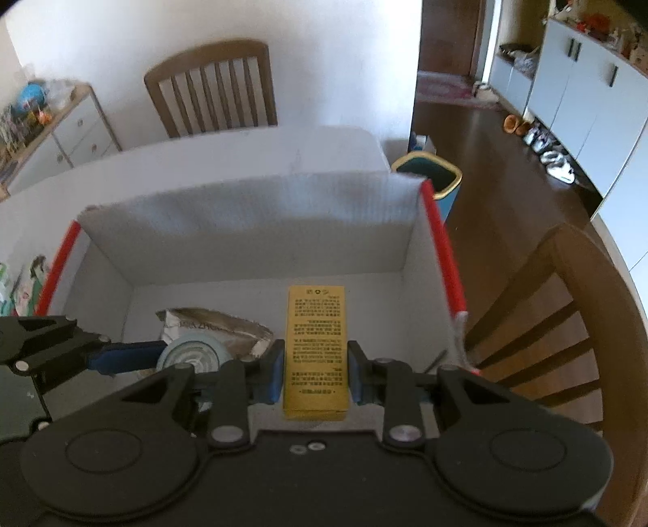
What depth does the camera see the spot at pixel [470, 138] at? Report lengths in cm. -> 165.5 centimeters
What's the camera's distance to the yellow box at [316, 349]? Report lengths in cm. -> 13.1 centimeters
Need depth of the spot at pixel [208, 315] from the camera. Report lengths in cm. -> 22.1 centimeters
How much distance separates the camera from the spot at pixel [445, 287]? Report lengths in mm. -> 147 millimeters
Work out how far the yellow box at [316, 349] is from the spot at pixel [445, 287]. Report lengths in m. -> 0.074 meters
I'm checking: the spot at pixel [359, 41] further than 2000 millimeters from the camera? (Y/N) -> N
